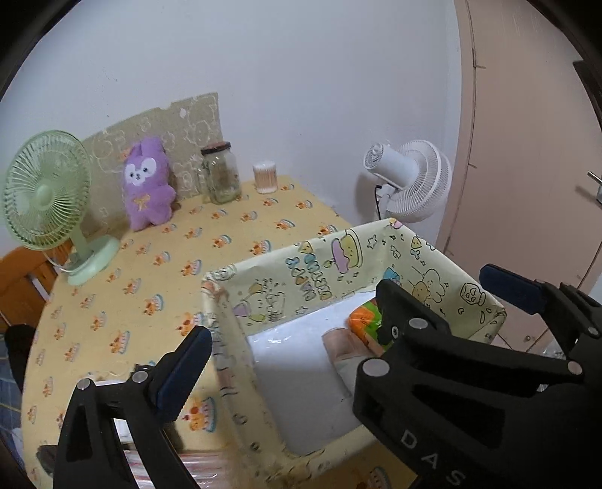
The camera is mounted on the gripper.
viewer distance to point <471, 257>:
1.00 meters
dist point <336, 128> to point <447, 110>:
0.63 meters
point <396, 284> depth estimate:
0.10 meters
point <294, 195> depth:
0.53 meters
camera range to point <447, 110>:
0.74 meters
